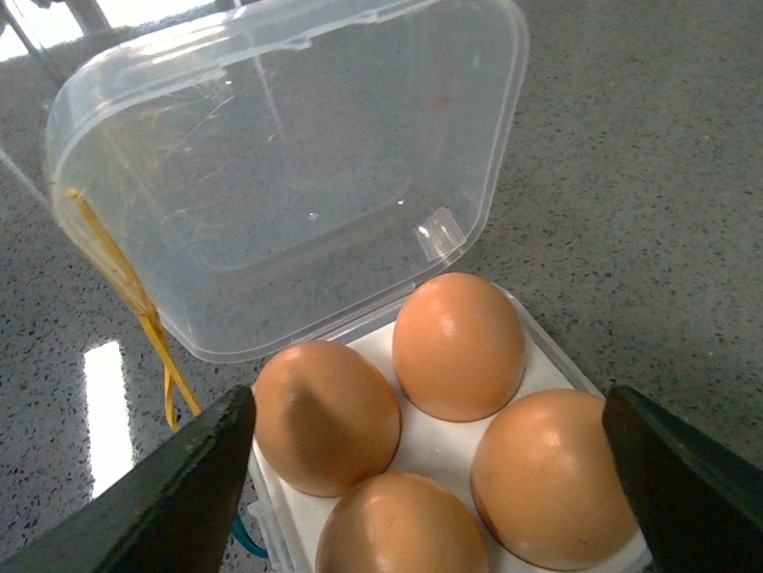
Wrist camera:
To grasp the top egg at <459, 337>, the jaws have to slide right.
